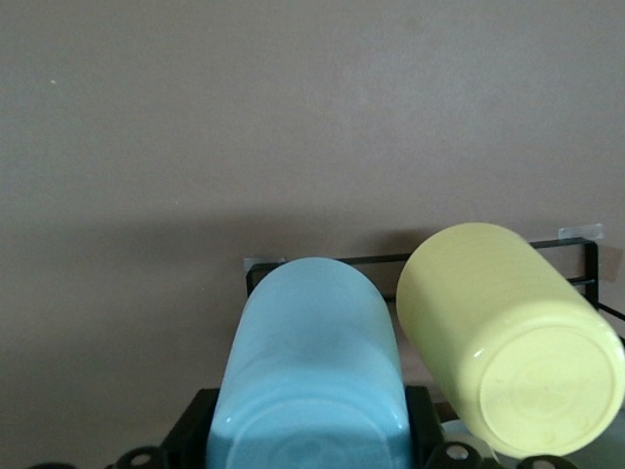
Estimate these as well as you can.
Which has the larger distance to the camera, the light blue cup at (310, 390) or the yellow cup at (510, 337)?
The yellow cup is further away.
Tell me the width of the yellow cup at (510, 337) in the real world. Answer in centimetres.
5.8 centimetres or so.
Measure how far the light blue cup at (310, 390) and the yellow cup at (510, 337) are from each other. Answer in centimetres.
6.4 centimetres or so.
